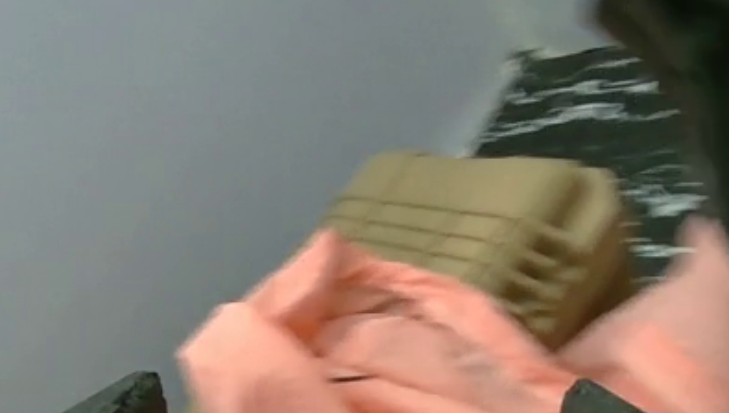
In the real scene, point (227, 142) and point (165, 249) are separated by 12.3 cm, point to point.
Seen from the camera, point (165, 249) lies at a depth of 74.0 cm.
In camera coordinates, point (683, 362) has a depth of 24.9 cm.
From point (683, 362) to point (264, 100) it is 62.0 cm.
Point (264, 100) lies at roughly 81.5 cm from the camera.
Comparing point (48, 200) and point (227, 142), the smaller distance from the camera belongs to point (48, 200).
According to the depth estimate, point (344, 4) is 88.2 cm from the camera.
